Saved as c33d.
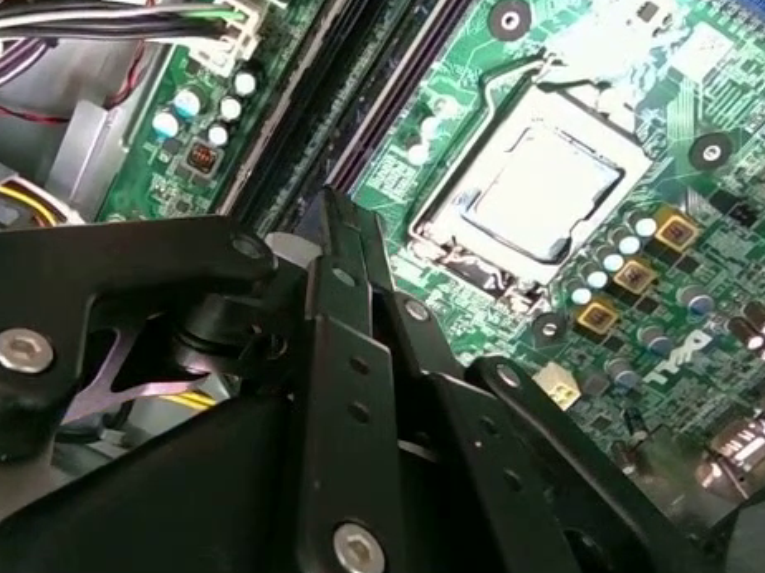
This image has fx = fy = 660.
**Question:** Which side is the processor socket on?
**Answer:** right

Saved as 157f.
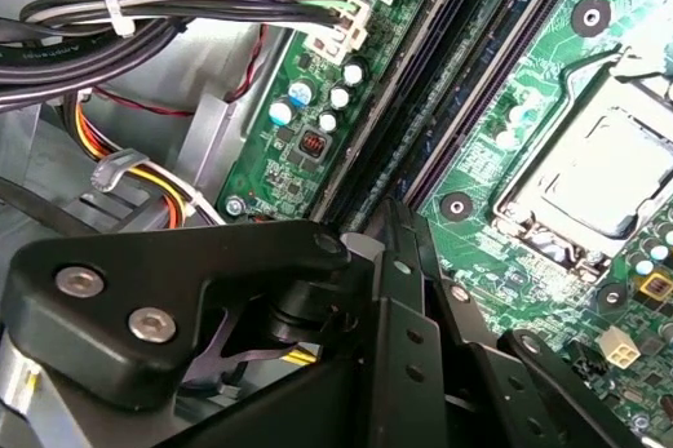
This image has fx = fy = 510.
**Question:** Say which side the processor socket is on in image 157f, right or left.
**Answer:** right

